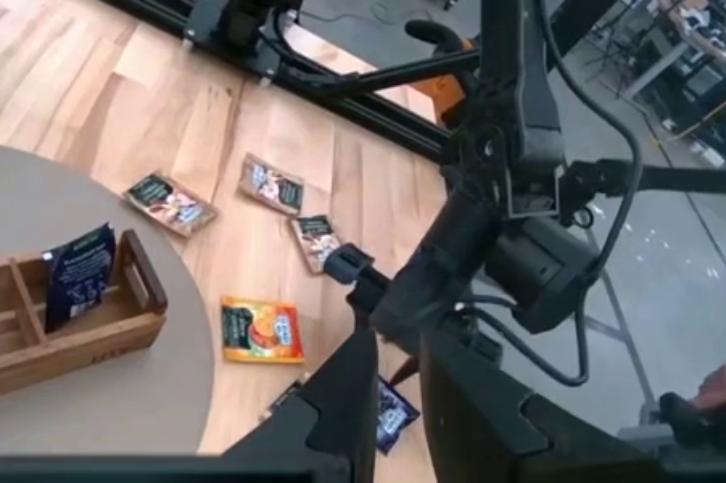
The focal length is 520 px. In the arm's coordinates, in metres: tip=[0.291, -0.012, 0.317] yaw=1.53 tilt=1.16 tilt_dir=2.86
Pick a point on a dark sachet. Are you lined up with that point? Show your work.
Dark sachet: pixel (79, 260)
Going straight down, the gripper lands: below the image
Error right in the image: about -0.097 m
Error up in the image: about 0.188 m
Image right, in the arm's axes = (cos(yaw), sin(yaw)) = (cos(1.53), sin(1.53)) = (0.041, 0.999)
Image up, in the arm's axes = (-sin(yaw), cos(yaw)) = (-0.999, 0.041)
Move = error right * image right + error up * image up = -0.097 * (0.041, 0.999) + 0.188 * (-0.999, 0.041) = (-0.192, -0.089) m
New position = tip + move = (0.291, -0.012) + (-0.192, -0.089) = (0.099, -0.101) m
Distance to move = sqrt((-0.192)^2 + (-0.089)^2) = 0.212 m
Lined up (within 0.02 m)? 0.212 >= 0.02, so no
